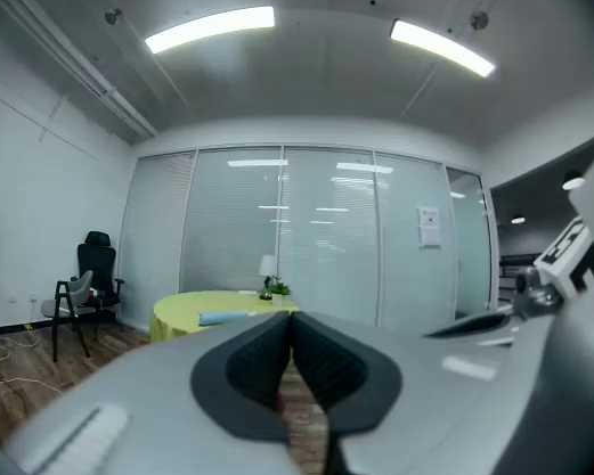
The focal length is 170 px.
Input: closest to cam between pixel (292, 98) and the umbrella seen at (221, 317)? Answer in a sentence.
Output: The umbrella seen at (221, 317) is closest.
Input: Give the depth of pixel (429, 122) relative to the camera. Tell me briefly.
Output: 6.5 feet or so.
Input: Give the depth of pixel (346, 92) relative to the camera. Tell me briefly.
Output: About 6.5 feet.
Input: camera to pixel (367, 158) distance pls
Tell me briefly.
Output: 6.2 feet or so.
